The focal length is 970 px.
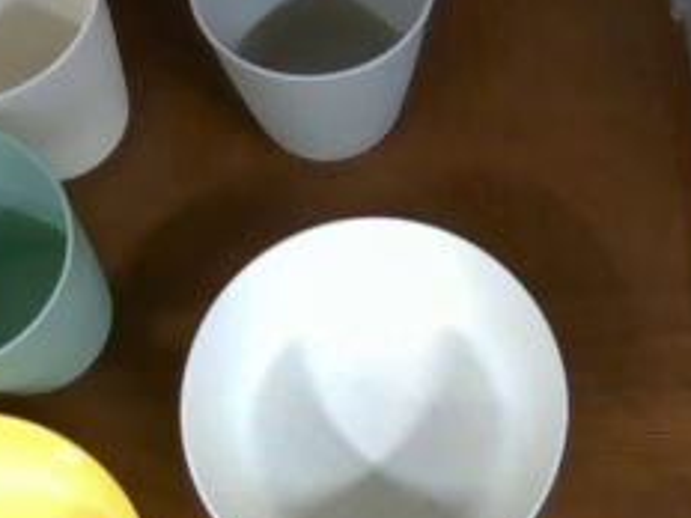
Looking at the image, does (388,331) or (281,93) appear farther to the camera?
(388,331)

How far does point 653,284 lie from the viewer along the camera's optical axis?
35.4cm

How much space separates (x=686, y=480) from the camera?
0.330 metres

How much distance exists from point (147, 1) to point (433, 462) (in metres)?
0.218

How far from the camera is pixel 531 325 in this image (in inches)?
12.22

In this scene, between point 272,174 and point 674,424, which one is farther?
point 272,174

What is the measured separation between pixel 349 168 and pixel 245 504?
133 mm

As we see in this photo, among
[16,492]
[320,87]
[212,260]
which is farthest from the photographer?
[212,260]

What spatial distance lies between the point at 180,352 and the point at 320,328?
5.1cm

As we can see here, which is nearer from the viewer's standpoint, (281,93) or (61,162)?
(281,93)

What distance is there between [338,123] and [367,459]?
0.385 ft

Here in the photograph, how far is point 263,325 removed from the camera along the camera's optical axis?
333 mm

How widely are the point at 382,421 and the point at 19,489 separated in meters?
0.125

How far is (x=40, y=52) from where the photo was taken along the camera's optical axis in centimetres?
37.4

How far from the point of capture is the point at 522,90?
1.258ft

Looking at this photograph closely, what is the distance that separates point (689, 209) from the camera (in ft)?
1.192

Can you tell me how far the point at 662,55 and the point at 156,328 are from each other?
0.743 ft

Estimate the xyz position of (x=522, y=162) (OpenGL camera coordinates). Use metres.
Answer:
(0.069, 0.038, -0.373)

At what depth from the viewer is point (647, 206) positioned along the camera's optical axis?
1.196 feet

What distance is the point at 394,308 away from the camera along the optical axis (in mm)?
348

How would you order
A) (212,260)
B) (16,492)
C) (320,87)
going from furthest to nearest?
1. (212,260)
2. (16,492)
3. (320,87)

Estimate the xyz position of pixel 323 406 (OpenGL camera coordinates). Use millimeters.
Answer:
(-7, -52, -344)

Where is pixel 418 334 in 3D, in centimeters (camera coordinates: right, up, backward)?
(2.7, -2.8, -35.0)
